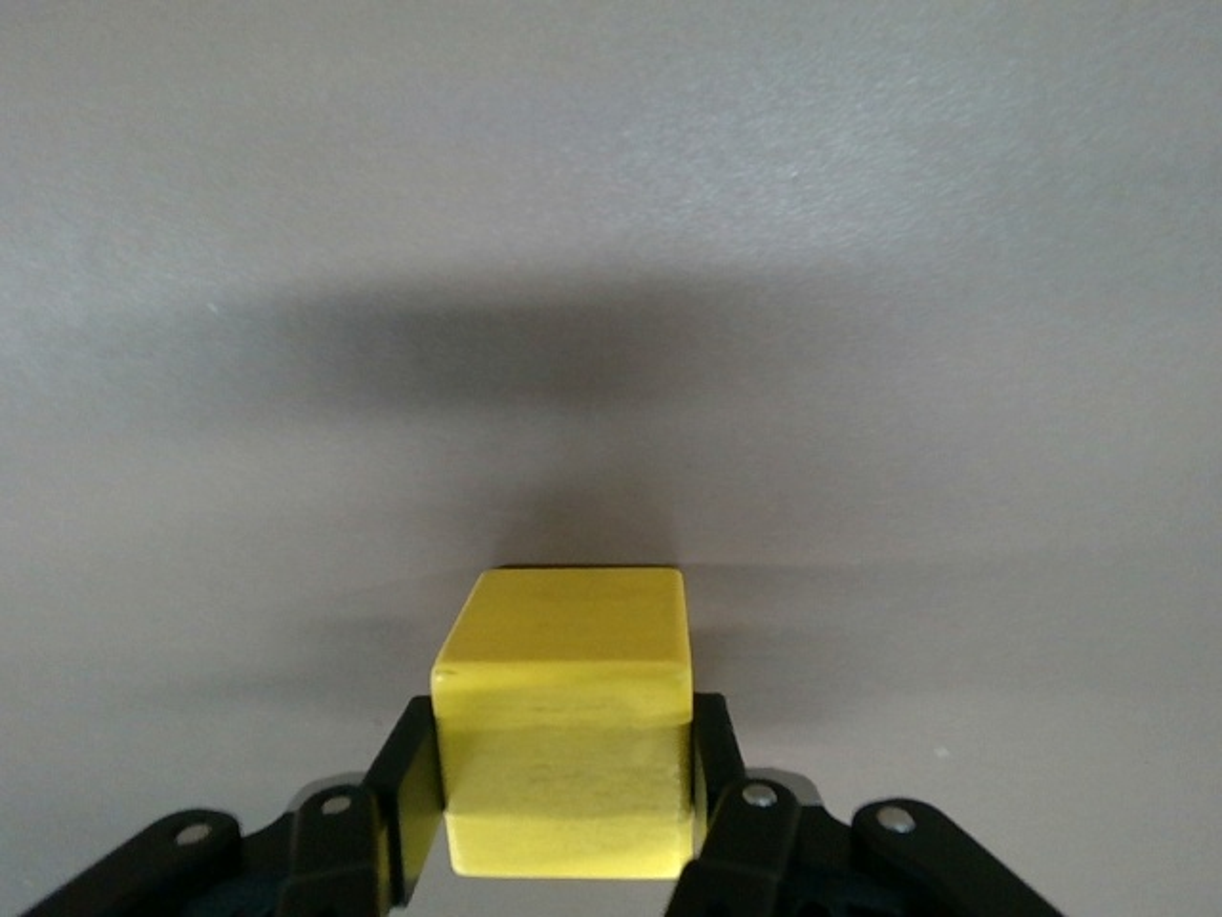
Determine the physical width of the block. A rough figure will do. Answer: about 49 mm
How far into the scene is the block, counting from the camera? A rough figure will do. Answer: about 143 mm
